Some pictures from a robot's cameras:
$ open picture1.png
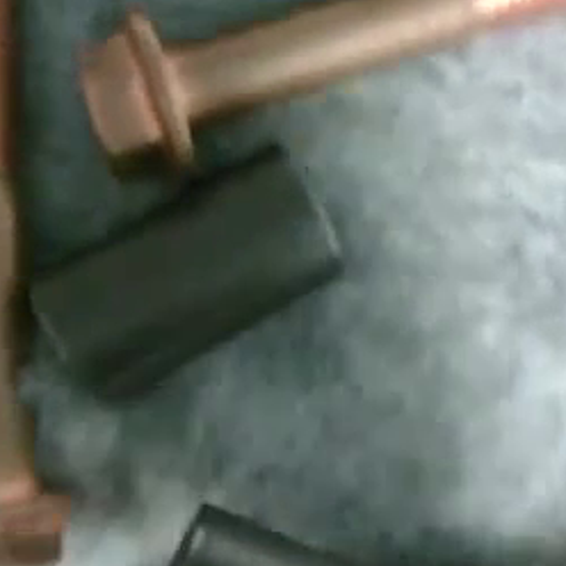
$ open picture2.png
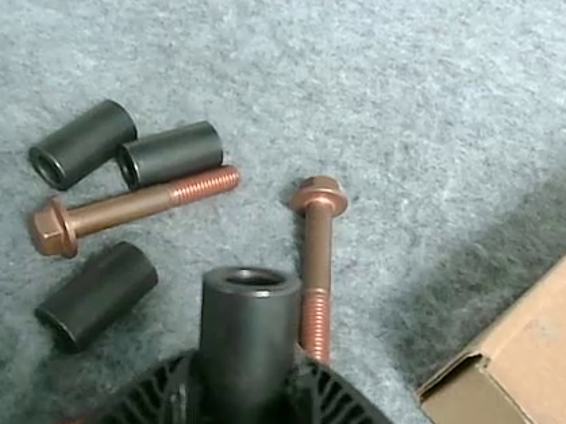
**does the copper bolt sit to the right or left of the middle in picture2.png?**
Left

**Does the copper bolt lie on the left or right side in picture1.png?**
Left

